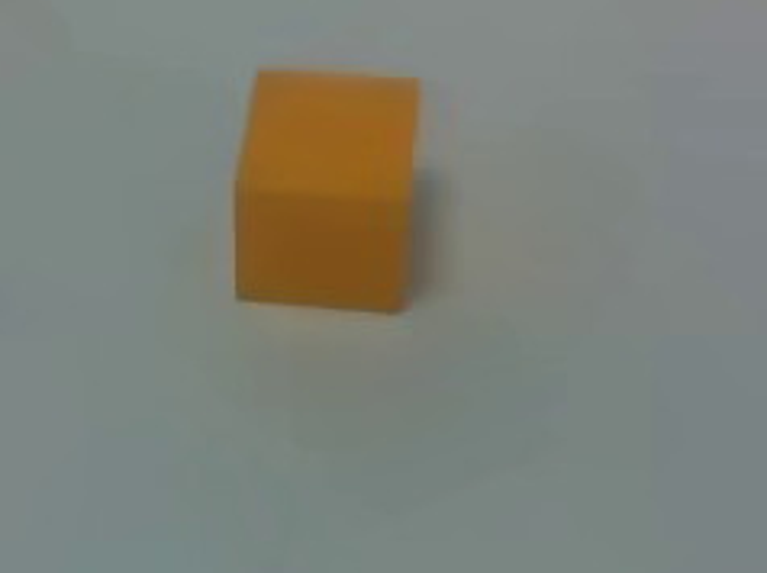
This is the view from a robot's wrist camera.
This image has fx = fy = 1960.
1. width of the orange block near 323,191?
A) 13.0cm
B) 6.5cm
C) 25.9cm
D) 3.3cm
D) 3.3cm
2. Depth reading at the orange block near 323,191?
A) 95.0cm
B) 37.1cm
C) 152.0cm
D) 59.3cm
B) 37.1cm
